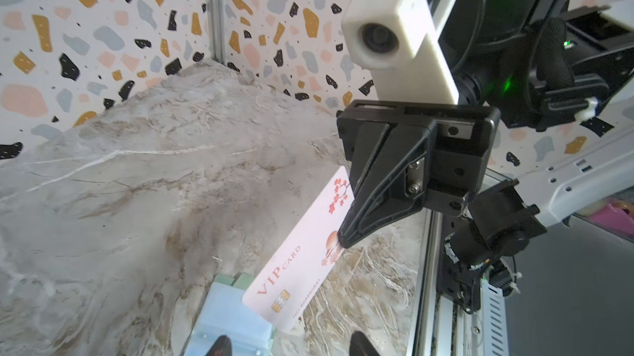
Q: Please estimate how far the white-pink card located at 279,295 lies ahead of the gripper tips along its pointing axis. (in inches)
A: 1.5
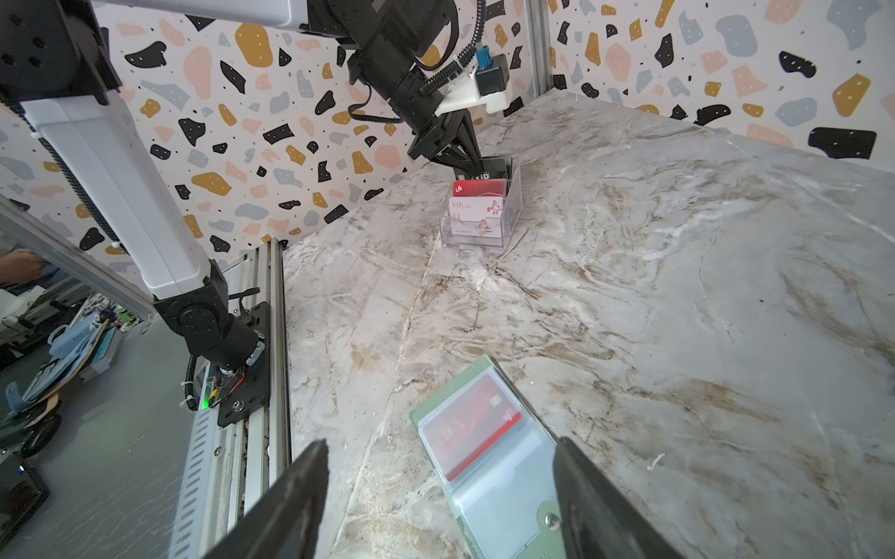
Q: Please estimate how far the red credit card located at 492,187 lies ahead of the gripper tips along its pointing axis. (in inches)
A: 15.8
